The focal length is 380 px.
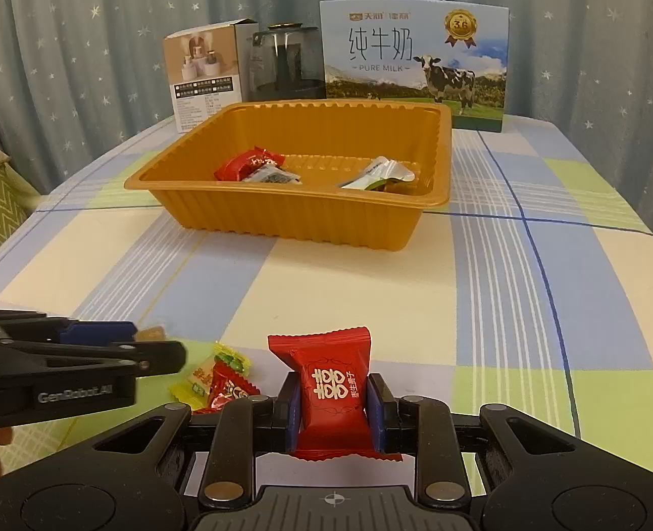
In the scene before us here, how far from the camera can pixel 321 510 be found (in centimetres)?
5.0

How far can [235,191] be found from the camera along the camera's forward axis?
0.27 meters

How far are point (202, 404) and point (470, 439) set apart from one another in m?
0.15

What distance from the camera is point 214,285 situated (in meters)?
0.28

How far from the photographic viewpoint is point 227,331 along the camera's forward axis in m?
0.24

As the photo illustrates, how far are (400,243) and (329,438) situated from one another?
0.628ft

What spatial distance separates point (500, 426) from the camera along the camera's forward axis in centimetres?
7.3

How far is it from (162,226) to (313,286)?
190 mm

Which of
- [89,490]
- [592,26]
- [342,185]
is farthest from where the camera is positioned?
[592,26]

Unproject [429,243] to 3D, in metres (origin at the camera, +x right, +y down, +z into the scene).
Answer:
(0.084, -0.018, 0.301)

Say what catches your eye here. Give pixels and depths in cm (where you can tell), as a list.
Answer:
- red wrapped candy (333, 392): 12.9 cm
- yellow-green candy (229, 362): 20.8 cm
- small red candy (229, 390)
- orange plastic tray (295, 215): 28.9 cm
- milk carton box (413, 64): 49.0 cm
- checked tablecloth (512, 296): 24.5 cm

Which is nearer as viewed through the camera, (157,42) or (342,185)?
(342,185)

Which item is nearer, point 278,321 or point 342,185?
point 278,321

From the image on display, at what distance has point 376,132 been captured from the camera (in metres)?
0.41

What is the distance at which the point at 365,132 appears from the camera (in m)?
0.41

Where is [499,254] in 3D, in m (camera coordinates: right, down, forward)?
(0.140, -0.011, 0.284)

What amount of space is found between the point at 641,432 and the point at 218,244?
34.8cm

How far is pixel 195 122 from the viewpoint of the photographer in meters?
0.61
